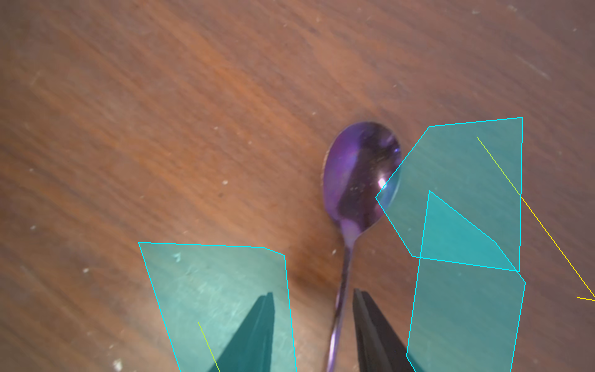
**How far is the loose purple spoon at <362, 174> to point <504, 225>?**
8.1cm.

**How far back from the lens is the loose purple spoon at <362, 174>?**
10.4cm.

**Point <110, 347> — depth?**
12.4cm.

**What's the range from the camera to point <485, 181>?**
11.2cm.

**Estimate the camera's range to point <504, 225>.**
11.1cm.

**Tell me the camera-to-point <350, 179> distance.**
10.5cm.

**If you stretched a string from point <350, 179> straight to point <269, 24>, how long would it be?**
9.4cm.

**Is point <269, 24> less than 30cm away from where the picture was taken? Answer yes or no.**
Yes.

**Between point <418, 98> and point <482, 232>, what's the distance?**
7.5cm.

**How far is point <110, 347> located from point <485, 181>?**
23.2cm.

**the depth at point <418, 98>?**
11.5cm.

